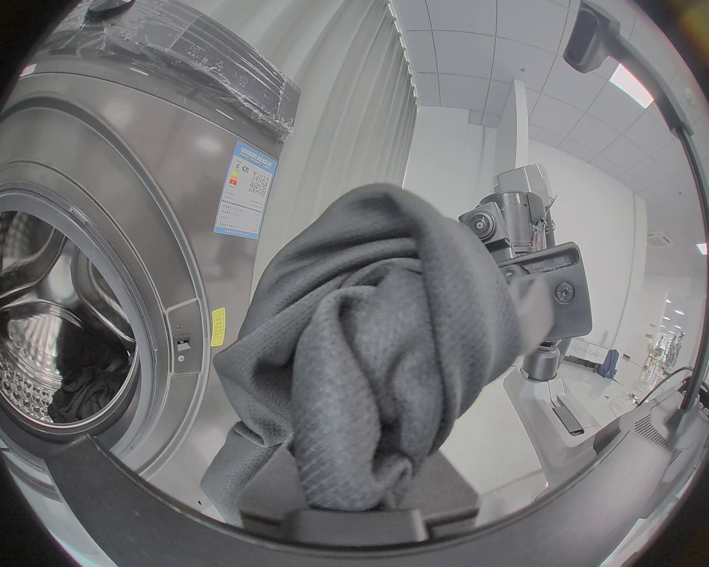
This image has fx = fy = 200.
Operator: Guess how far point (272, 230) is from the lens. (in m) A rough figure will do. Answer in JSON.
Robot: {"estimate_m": 0.77}
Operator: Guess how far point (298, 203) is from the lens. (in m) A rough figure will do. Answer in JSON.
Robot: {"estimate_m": 0.84}
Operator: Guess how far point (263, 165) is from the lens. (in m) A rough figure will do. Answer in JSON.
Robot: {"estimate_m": 0.21}
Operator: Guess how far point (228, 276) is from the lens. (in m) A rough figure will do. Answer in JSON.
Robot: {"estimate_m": 0.22}
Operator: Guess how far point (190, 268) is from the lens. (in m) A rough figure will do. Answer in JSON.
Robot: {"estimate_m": 0.17}
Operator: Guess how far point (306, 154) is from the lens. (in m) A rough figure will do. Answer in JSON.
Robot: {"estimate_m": 0.77}
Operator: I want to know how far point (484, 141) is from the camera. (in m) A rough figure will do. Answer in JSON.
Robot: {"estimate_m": 1.87}
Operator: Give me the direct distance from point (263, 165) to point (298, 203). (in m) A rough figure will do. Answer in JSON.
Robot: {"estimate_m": 0.69}
